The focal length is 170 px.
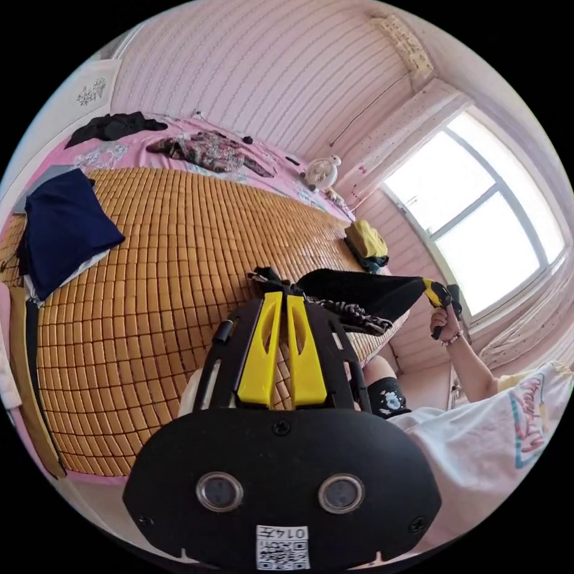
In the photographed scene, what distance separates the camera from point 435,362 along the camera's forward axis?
1278 millimetres

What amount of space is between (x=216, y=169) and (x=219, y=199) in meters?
0.220

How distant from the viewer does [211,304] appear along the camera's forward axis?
346 mm

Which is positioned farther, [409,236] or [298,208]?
[409,236]

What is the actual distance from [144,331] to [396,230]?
199.9 cm

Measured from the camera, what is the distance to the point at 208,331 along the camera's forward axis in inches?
12.42

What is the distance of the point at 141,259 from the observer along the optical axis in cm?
29.2

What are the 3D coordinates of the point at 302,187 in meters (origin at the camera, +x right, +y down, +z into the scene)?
(0.102, -0.659, 1.033)

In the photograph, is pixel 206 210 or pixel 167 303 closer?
pixel 167 303

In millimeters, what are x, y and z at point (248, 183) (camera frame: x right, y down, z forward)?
(-176, -469, 688)

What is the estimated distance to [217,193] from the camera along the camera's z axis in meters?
0.540

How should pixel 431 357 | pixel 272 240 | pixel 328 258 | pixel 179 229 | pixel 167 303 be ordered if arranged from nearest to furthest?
pixel 167 303 < pixel 179 229 < pixel 272 240 < pixel 328 258 < pixel 431 357

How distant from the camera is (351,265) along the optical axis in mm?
833

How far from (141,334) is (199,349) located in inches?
4.57

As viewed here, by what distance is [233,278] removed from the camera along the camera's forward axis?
0.411 m

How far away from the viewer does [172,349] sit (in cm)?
25.8

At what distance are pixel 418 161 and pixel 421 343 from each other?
6.559 ft

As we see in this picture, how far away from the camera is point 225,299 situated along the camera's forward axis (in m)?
0.373

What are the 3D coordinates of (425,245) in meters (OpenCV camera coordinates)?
(1.355, -0.418, 1.324)

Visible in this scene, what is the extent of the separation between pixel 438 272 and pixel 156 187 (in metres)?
2.066

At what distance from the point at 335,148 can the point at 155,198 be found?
203.0 cm

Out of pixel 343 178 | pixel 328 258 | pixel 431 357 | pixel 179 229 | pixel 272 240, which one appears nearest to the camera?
pixel 179 229
